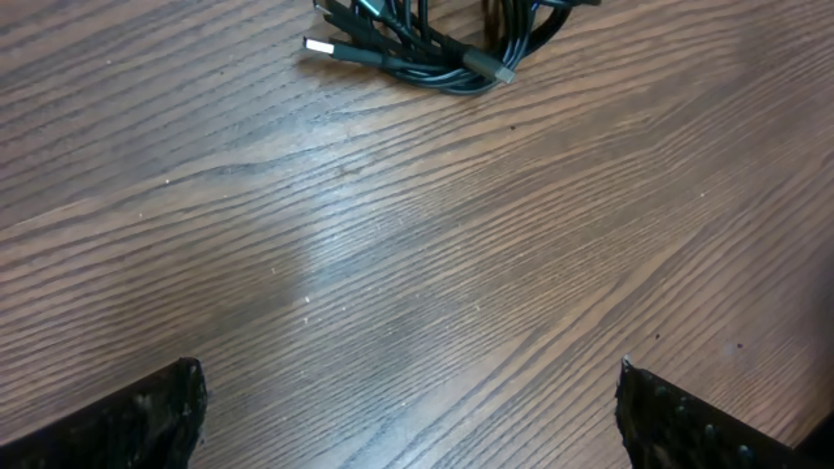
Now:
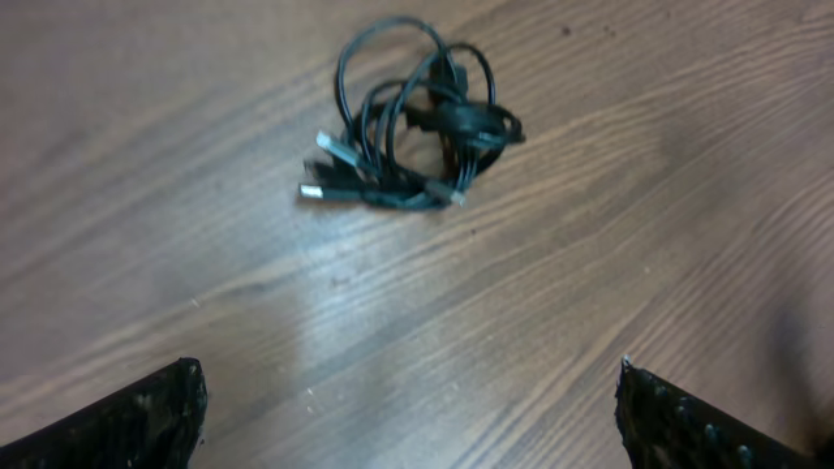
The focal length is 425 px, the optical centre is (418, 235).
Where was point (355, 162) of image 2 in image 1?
[378, 11]
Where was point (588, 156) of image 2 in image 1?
[654, 52]
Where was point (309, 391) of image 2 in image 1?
[306, 299]
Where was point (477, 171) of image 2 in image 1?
[528, 46]
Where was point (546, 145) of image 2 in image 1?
[608, 31]
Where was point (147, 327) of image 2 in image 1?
[104, 205]
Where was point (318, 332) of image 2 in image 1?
[320, 230]
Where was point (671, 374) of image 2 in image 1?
[711, 314]
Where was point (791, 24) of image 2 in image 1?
out of view
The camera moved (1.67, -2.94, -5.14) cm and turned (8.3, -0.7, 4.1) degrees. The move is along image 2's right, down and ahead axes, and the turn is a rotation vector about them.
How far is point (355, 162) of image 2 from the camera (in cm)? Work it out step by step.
Same point in image 1: (378, 11)
Lens distortion: small
With the camera's turn undone = (378, 11) rotated by (-8.3, 0.7, -4.1) degrees = (373, 88)
Shift in y = 88 - 162 = -74 px
Pixels from centre = 88 - 235 = -147 px
Depth = (focal length · move down - pixels from centre · move ahead) / shift = (425 · (-2.94) - (-147) · (-5.14)) / (-74) = (-1249.5 - 755.58) / (-74) = -2005.08 / (-74) = 27.1 cm
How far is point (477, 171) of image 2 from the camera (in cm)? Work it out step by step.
Same point in image 1: (528, 46)
Lens distortion: small
With the camera's turn undone = (528, 46) rotated by (-8.3, 0.7, -4.1) degrees = (517, 108)
Shift in y = 108 - 171 = -63 px
Pixels from centre = 108 - 235 = -127 px
Depth = (focal length · move down - pixels from centre · move ahead) / shift = (425 · (-2.94) - (-127) · (-5.14)) / (-63) = (-1249.5 - 652.78) / (-63) = -1902.28 / (-63) = 30.2 cm
